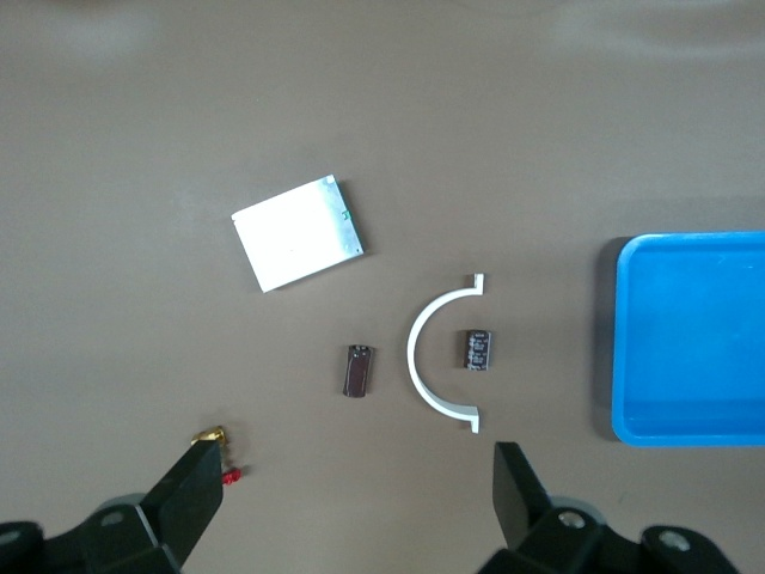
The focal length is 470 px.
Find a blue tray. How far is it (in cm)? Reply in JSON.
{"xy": [634, 347], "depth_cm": 58.7}
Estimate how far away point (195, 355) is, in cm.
60.2
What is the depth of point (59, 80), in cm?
56.6
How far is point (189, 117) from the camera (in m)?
0.568
